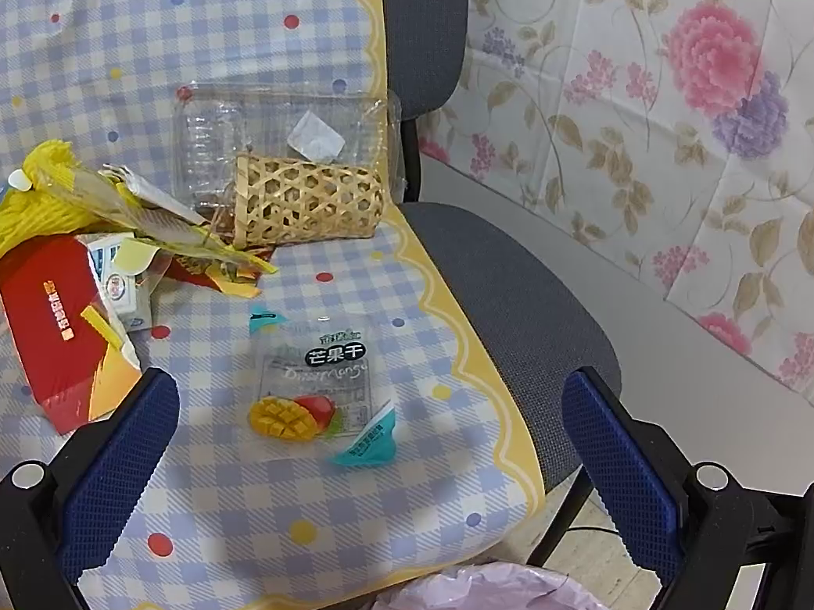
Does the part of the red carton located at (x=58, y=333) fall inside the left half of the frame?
yes
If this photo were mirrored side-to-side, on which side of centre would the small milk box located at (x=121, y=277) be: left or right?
right
